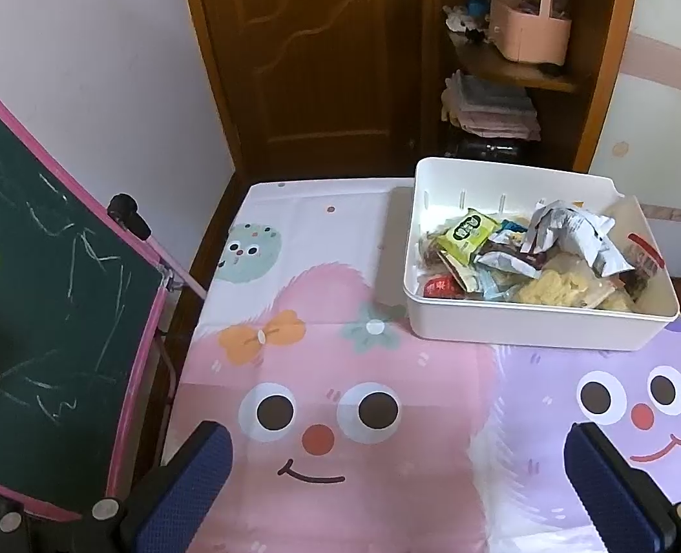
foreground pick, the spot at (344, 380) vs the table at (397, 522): The table at (397, 522)
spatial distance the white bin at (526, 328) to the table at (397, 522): 23.9 cm
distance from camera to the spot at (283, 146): 172.1 cm
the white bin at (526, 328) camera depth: 38.3 cm
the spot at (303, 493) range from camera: 35.1 cm
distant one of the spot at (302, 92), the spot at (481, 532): The spot at (302, 92)
